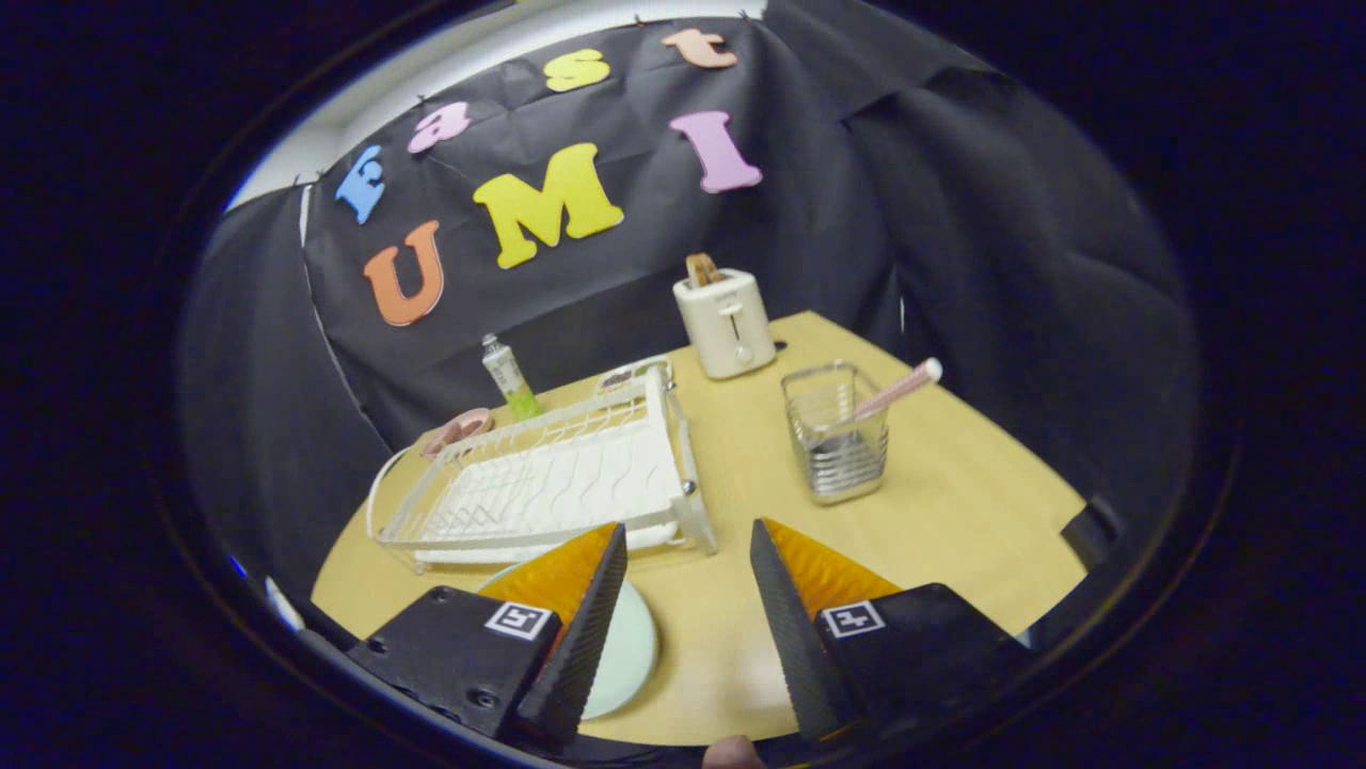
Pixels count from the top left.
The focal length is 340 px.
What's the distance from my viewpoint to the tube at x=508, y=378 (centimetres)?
~59.6 centimetres
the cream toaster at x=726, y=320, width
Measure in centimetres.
~13.3 centimetres
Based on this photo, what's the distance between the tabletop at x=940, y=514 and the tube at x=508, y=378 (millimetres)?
~696 millimetres
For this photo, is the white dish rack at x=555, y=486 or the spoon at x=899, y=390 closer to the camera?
the spoon
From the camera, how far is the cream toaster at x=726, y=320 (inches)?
~20.2 inches
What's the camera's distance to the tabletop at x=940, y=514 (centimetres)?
~21.1 centimetres
